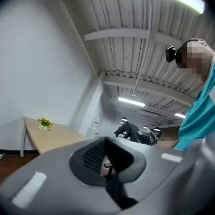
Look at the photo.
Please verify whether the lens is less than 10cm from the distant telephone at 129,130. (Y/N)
N.
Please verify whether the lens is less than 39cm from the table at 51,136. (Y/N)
N.
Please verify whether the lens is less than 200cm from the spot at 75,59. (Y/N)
Y.
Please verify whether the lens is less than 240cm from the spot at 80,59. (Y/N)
Y.
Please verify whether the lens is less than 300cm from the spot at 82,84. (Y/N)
Y.
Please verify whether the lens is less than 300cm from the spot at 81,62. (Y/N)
Y.
